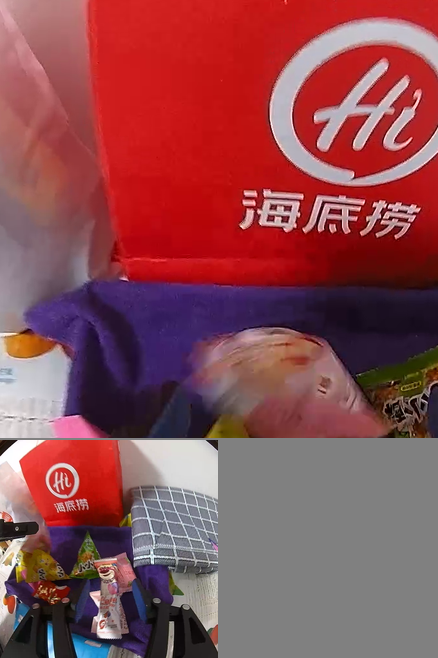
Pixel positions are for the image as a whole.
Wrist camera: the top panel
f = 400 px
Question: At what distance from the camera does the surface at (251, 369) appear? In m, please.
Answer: 0.188 meters

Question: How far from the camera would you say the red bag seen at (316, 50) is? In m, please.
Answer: 0.133 meters

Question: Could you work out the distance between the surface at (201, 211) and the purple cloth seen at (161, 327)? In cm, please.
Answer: 7.7 centimeters

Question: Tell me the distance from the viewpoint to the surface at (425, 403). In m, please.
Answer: 0.173 meters

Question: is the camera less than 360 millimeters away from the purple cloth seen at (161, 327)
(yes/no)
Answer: Yes

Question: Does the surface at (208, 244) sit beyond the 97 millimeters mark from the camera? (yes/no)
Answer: Yes

